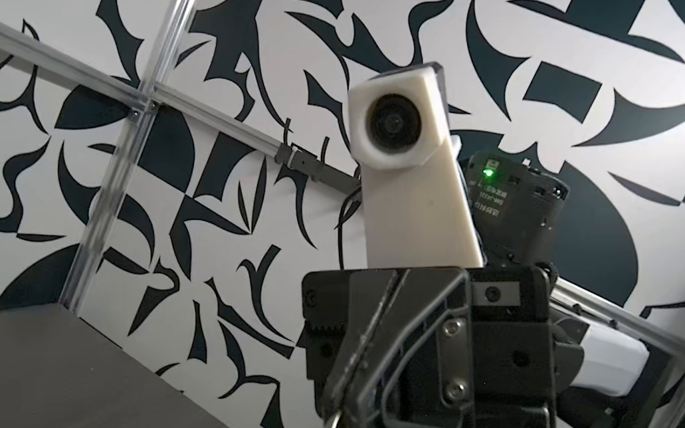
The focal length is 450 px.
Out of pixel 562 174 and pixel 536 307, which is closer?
pixel 536 307

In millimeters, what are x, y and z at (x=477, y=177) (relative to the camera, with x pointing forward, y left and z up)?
(255, -74, 18)

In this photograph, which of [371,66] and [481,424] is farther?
[371,66]

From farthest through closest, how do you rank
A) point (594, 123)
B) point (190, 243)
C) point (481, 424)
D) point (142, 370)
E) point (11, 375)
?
point (190, 243) → point (142, 370) → point (594, 123) → point (11, 375) → point (481, 424)

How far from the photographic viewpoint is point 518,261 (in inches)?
9.57

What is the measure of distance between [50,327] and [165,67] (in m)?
0.510

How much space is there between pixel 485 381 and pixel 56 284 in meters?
0.938

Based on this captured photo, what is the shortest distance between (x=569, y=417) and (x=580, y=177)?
1.243 feet

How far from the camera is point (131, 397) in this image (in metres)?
0.686

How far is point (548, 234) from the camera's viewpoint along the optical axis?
0.248 metres

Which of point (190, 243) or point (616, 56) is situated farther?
point (190, 243)

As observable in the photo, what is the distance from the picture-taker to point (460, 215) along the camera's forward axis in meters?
0.187

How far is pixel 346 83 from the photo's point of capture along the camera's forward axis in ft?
2.652

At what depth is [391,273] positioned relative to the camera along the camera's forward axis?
0.568 feet

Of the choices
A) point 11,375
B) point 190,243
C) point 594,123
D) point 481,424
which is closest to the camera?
point 481,424

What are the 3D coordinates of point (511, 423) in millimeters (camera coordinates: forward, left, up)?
(161, -61, -72)

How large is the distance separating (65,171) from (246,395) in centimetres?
51.1

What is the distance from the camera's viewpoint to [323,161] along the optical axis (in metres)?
0.802

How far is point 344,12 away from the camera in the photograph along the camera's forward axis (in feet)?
2.690

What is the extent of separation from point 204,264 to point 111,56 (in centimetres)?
38.5

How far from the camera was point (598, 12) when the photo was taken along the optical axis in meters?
0.730

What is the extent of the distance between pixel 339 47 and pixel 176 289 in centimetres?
52.7

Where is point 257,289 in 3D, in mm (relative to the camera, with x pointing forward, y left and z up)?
(819, 161, -134)
